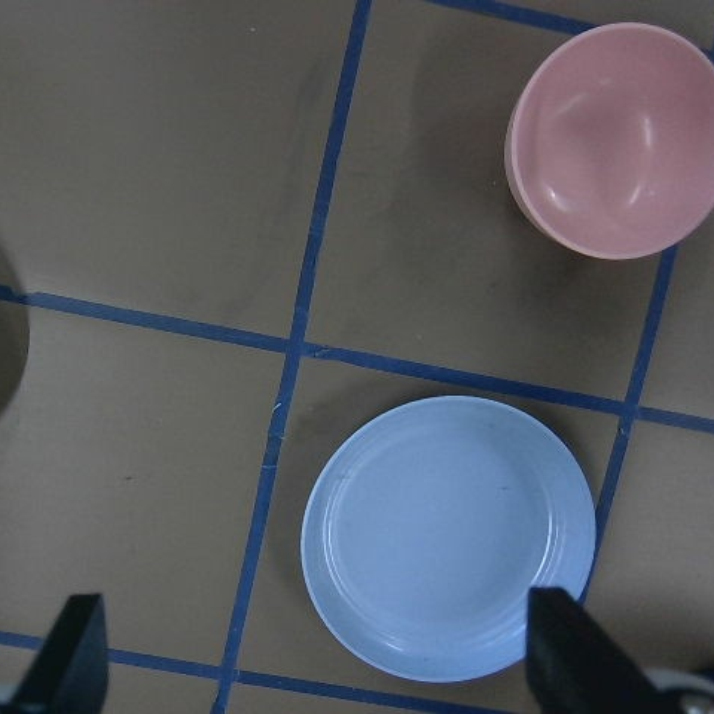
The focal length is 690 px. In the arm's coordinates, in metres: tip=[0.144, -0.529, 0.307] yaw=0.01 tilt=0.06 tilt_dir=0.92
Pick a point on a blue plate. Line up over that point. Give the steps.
Blue plate: pixel (451, 506)
Where the gripper would land: (261, 413)
Gap right in the picture: about 0.132 m
Gap up in the picture: about -0.070 m
Picture right, in the arm's axes = (cos(yaw), sin(yaw)) = (cos(0.01), sin(0.01)) = (1.000, 0.010)
Picture up, in the arm's axes = (-sin(yaw), cos(yaw)) = (-0.010, 1.000)
Move = gap right * picture right + gap up * picture up = 0.132 * (1.000, 0.010) + (-0.070) * (-0.010, 1.000) = (0.133, -0.069) m
Target = tip + move = (0.144, -0.529) + (0.133, -0.069) = (0.277, -0.598) m
Length of the move = sqrt(0.133^2 + (-0.069)^2) = 0.150 m
Lined up already (within 0.02 m)? 0.150 >= 0.02, so no
